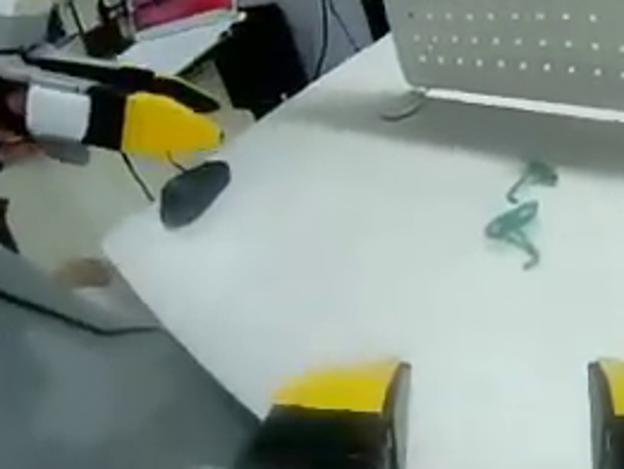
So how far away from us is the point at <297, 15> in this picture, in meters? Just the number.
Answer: 2.566
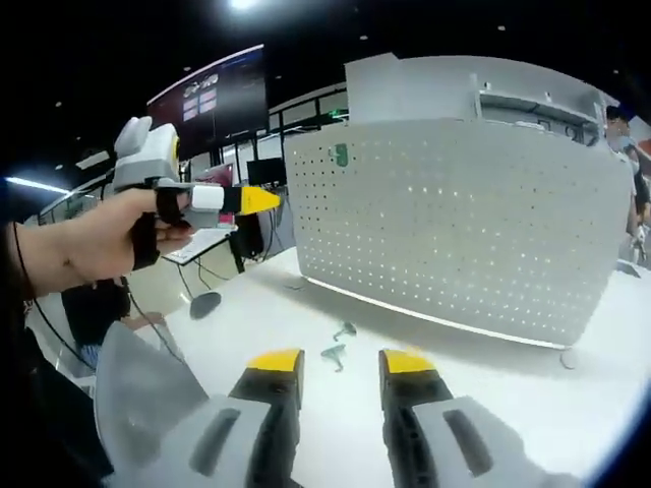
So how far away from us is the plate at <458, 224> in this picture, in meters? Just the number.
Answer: 0.301
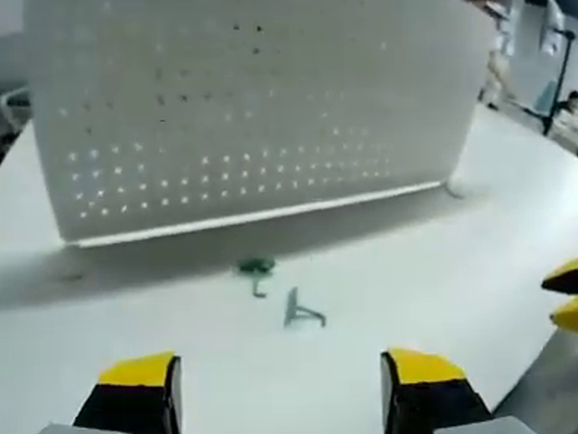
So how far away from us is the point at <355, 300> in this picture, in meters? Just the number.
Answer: 0.362
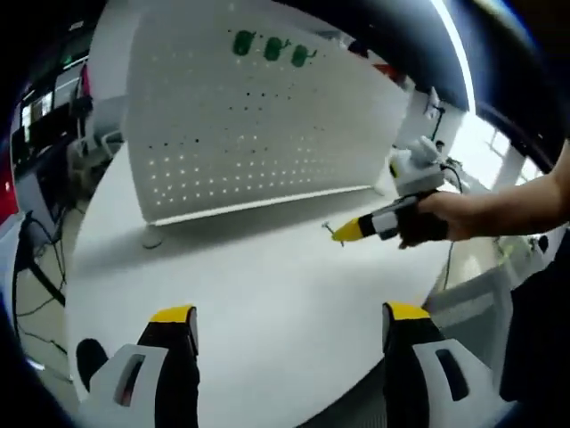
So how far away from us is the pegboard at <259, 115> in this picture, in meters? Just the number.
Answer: 0.284
